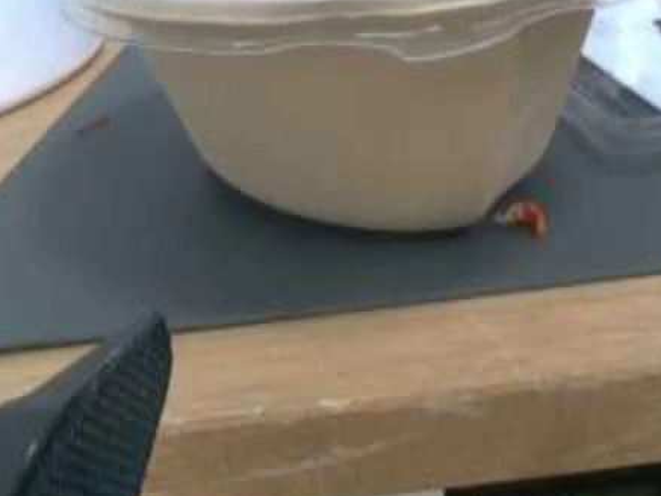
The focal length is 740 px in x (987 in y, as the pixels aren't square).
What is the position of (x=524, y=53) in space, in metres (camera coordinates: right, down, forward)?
(0.050, -0.038, 0.185)

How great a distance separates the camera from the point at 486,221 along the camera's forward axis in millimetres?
228

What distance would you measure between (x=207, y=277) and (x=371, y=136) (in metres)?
0.067

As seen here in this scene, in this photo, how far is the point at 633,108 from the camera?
0.834 ft

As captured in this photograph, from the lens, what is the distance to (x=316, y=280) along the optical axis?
0.223 meters

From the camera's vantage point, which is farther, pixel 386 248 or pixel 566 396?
pixel 386 248

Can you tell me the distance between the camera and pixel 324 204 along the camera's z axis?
0.227m

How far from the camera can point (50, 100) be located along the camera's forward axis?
40.3 cm

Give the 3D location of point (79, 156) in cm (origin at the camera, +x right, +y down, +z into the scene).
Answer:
(-10.7, -3.0, 33.1)

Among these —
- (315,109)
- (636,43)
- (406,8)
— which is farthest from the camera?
(636,43)

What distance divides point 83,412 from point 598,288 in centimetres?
14.4

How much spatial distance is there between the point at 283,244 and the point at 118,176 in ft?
0.315

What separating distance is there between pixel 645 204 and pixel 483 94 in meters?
0.068

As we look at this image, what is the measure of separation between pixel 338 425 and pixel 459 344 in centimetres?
3.5

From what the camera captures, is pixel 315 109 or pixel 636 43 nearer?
pixel 315 109

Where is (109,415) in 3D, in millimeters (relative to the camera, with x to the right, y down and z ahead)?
(-29, 17, 101)

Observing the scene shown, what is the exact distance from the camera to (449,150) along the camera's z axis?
0.658 feet

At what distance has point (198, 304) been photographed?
0.224 metres

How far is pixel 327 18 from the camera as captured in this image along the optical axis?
6.48 inches

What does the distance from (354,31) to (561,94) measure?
8.4 cm

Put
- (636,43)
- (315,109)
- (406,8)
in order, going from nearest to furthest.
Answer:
(406,8)
(315,109)
(636,43)

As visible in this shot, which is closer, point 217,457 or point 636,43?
point 217,457

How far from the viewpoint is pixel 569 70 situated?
0.211 m
